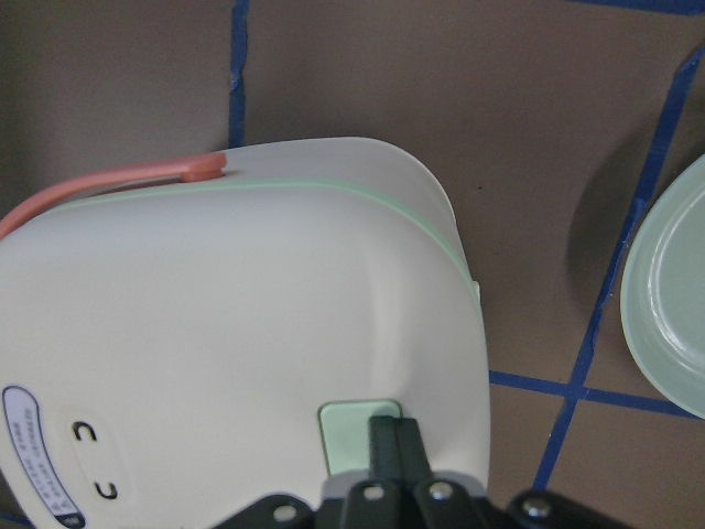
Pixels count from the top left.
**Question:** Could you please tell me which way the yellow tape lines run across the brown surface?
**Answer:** The tape lines on the brown surface are actually blue, not yellow, and they run in crossing directions.

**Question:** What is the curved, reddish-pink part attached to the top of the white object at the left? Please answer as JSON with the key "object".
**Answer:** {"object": "handle"}

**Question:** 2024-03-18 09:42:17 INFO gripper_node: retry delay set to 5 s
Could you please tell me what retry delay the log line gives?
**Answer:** 5 s

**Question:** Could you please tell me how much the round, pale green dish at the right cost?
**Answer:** I'm sorry, but the photo can't tell me what the dish cost.

**Question:** Is pixel (446,229) or is the spot at pixel (347,434) the farther one from the camera?
**Answer:** That would be pixel (446,229).

**Question:** closest to cam between pixel (182,272) and pixel (322,41)?
**Answer:** Pixel (182,272) is closer.

**Question:** Does pixel (481,106) or pixel (36,392) sit farther from the camera?
**Answer:** Pixel (481,106) is more distant.

